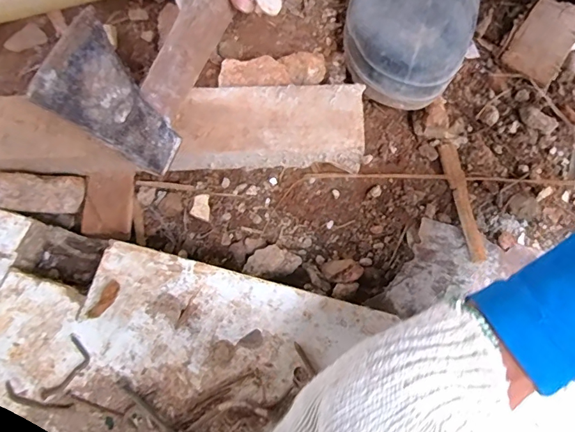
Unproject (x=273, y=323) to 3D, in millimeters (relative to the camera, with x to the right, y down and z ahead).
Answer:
(-9, 69, 275)

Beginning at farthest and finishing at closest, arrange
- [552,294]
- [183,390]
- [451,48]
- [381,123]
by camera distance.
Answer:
[381,123] > [451,48] > [183,390] > [552,294]

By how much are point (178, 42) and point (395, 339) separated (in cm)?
22.3

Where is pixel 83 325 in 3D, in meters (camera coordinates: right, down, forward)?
(-0.131, 0.070, 0.273)

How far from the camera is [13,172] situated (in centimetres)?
31.6

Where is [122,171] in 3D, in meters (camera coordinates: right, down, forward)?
(-0.132, -0.036, 0.341)

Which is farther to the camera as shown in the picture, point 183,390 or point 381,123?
point 381,123

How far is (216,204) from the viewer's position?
1.139 ft

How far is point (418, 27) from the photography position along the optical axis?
13.18 inches

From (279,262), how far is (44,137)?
0.651 feet

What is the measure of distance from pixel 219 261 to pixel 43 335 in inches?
4.98

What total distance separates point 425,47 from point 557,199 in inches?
6.58

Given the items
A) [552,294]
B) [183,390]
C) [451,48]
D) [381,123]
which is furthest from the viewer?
[381,123]

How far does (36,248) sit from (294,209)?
191 millimetres

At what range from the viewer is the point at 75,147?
31.2 cm

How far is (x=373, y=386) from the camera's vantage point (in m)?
0.201

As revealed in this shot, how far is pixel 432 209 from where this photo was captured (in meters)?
0.342

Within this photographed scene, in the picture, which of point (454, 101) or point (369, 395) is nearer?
point (369, 395)

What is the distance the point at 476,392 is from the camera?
0.197 m

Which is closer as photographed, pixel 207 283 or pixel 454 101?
pixel 207 283

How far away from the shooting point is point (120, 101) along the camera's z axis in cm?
24.5

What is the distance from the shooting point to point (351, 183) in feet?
1.146

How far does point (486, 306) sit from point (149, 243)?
247 mm
